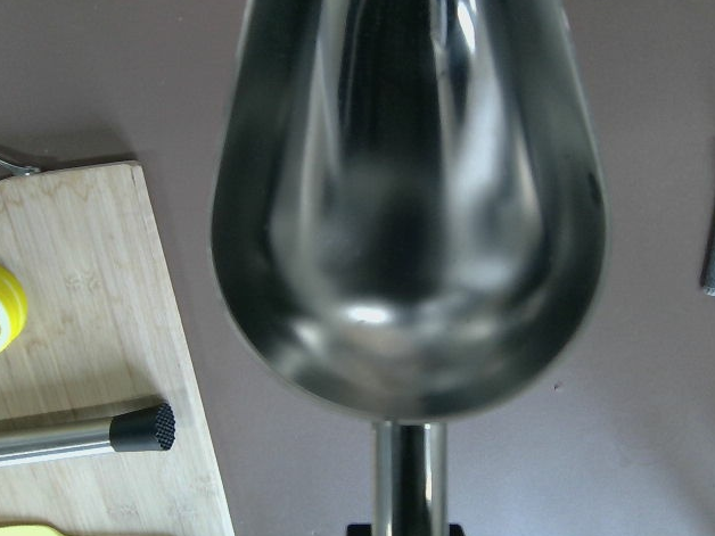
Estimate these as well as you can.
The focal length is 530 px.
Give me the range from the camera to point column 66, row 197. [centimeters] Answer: 33.0 cm
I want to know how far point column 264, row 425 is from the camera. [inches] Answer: 15.9 in
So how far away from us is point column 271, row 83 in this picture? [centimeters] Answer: 14.4 cm
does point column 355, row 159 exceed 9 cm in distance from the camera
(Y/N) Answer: Y
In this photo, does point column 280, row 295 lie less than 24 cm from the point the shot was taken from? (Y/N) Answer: Y
